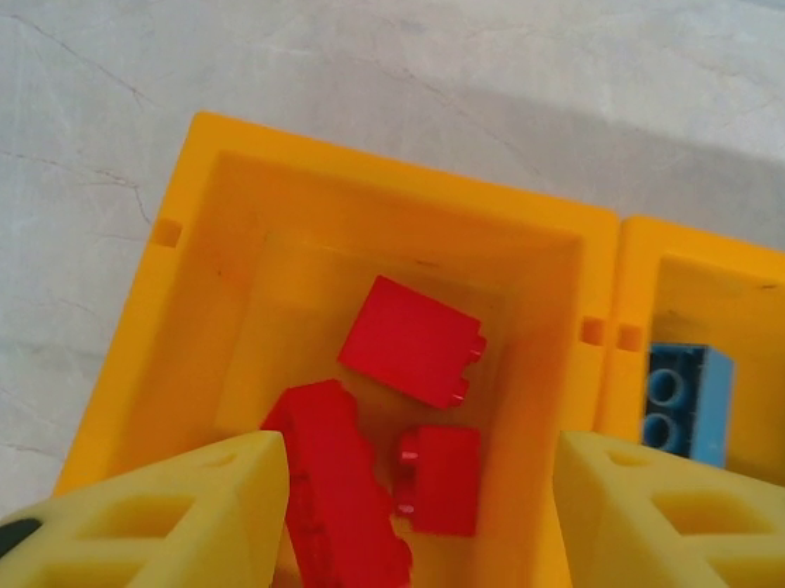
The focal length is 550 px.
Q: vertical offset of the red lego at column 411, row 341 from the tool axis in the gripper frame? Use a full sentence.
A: The TCP, moving up or down in gripper coordinates to center on the red lego at column 411, row 341, needs to go 0.03 m down.
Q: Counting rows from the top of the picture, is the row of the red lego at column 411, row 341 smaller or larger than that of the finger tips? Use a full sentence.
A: The row number is smaller for the red lego at column 411, row 341.
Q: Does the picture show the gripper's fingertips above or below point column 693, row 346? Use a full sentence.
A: In the picture, the gripper's fingertips are below point column 693, row 346.
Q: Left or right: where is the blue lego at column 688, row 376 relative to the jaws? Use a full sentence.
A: The side of the gripper that the blue lego at column 688, row 376 is on is the right.
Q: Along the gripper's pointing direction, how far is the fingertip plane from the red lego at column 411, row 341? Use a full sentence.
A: Along where the gripper points, the separation between its tips and the red lego at column 411, row 341 is 0.08 m.
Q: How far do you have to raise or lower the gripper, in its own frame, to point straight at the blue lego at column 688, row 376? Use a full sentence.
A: The up/down move of the end effector in its own frame that lines it up with the blue lego at column 688, row 376 is 0.05 m down.
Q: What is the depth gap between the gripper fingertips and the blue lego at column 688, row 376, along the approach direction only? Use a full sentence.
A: The remaining forward travel before the fingers are even with the blue lego at column 688, row 376 is 0.08 m.
